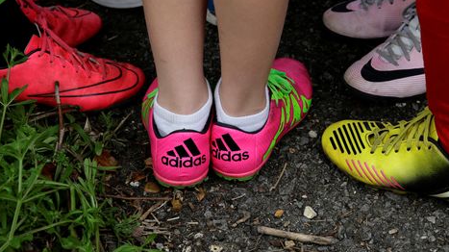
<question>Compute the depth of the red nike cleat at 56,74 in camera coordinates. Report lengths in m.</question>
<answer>1.403 meters</answer>
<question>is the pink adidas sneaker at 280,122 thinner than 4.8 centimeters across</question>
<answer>no</answer>
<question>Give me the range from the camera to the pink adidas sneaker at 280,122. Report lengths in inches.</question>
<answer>53.9 inches</answer>
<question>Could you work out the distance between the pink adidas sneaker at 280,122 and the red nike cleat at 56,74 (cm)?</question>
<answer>29.7 centimeters</answer>
